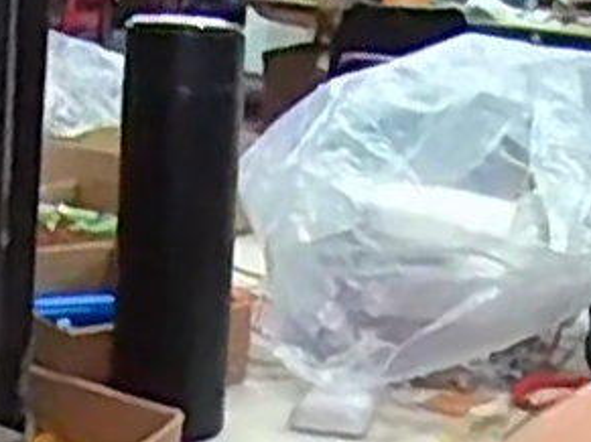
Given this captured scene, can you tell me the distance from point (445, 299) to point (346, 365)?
7.6 centimetres

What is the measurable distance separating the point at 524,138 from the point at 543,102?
0.152ft

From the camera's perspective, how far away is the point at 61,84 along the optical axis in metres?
1.54

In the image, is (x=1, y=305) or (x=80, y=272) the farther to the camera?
(x=80, y=272)

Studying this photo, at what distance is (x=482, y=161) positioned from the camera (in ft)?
2.94

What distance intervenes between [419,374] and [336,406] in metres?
0.06

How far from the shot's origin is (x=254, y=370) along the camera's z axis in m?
0.89

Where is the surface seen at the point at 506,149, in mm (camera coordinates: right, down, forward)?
(145, -50, 910)

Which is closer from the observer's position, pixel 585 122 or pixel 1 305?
pixel 1 305

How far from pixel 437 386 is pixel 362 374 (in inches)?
2.81

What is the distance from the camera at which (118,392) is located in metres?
0.75

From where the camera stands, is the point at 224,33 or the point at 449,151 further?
the point at 449,151

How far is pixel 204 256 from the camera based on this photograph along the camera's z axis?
768 mm

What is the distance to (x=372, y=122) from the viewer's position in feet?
2.73

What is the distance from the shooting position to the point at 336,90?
2.894 feet

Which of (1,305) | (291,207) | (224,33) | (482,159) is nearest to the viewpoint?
(1,305)

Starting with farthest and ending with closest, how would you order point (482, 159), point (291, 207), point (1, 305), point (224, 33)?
point (482, 159) > point (291, 207) > point (224, 33) > point (1, 305)

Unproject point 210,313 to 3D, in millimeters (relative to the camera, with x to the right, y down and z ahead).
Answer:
(-49, 53, 777)

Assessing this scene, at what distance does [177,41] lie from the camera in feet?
2.32

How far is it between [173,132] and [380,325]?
20.7 centimetres

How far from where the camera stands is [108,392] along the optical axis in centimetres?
75.1

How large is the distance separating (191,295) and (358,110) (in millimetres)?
160

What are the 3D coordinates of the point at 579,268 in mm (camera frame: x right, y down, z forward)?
(167, 28, 776)
